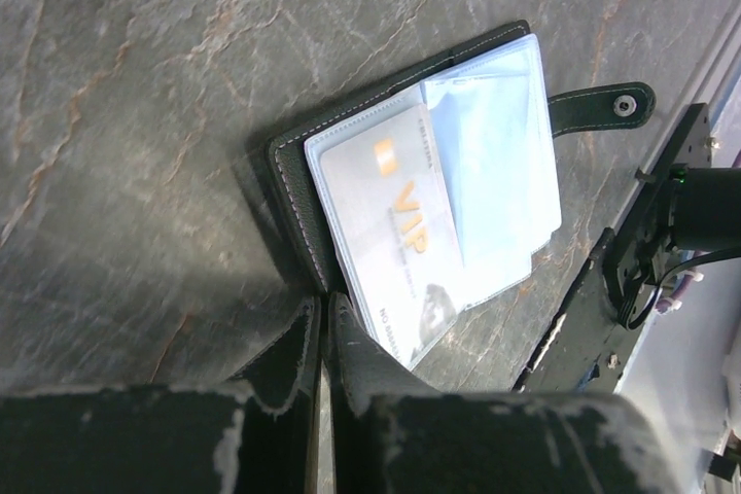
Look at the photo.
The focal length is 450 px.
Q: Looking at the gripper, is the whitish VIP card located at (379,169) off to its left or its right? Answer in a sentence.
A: From the hand's current position, the whitish VIP card is to the right.
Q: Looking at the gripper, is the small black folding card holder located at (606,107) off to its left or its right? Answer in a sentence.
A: From the hand's current position, the small black folding card holder is to the right.
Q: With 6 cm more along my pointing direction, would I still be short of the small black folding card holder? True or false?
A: true
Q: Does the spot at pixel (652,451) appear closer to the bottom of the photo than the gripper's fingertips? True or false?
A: True.
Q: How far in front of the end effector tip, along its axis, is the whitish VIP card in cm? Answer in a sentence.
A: Moving straight along its axis, the tool tip reaches the level of the whitish VIP card after 3.6 cm.
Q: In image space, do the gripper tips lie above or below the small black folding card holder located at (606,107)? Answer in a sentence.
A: The gripper tips appear below the small black folding card holder located at (606,107) in the picture.
